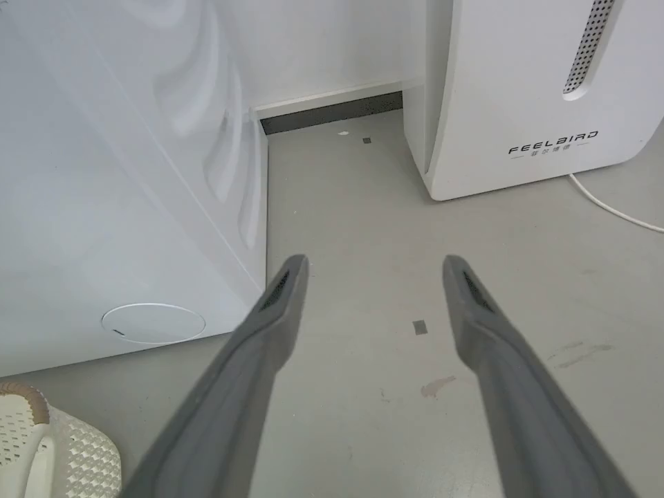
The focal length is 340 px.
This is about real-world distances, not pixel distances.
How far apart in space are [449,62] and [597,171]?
394 mm

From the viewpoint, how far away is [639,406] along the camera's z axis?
350 mm

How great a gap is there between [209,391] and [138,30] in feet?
1.206

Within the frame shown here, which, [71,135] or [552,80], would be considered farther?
[552,80]

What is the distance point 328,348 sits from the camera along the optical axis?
47.9 cm

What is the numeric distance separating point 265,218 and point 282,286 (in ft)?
1.844

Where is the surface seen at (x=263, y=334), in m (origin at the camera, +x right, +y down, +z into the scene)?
(-0.016, 0.020, 0.082)

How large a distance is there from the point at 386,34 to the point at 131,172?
0.617 meters

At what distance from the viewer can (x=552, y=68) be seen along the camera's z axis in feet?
1.271

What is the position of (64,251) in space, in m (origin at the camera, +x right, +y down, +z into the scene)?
(-0.237, 0.002, 0.322)

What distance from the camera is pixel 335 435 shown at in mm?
410

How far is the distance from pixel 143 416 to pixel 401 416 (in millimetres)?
337

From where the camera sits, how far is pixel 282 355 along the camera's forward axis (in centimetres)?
8.8

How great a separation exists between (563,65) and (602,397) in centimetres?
40.6

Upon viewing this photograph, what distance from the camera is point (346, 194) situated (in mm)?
664

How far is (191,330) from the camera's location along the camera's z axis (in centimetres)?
46.9

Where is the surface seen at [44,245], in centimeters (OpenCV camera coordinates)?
(-24.7, -0.3, 31.3)

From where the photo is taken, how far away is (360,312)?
1.645 feet

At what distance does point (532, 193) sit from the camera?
56.7 cm

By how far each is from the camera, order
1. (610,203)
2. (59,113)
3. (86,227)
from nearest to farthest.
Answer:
(59,113), (86,227), (610,203)

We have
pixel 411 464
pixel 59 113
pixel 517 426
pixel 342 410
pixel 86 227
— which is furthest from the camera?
pixel 342 410

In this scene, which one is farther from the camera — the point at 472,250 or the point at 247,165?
the point at 247,165
